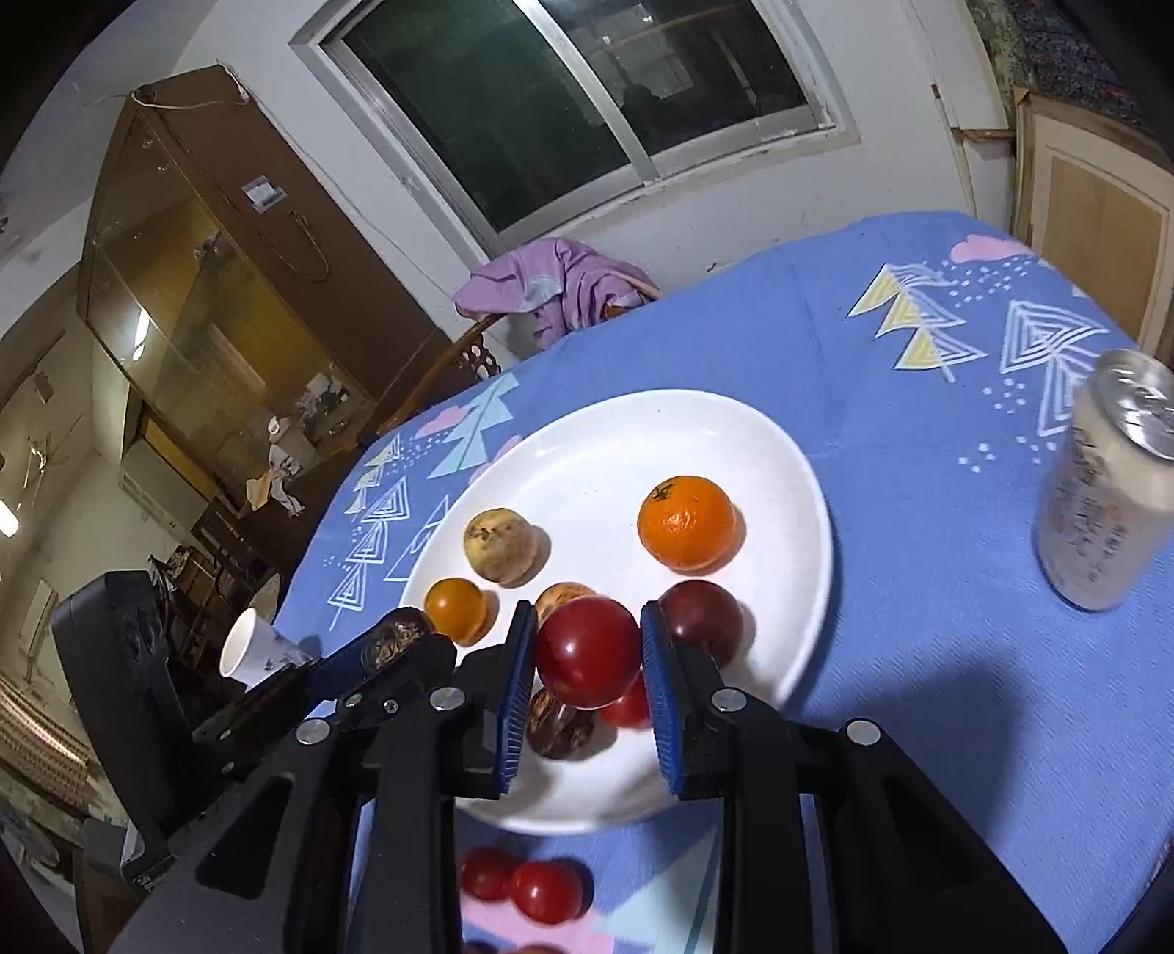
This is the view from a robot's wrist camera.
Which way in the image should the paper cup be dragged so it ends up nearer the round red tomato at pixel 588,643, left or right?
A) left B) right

B

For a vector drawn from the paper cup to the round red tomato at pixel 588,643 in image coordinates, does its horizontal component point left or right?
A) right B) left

A

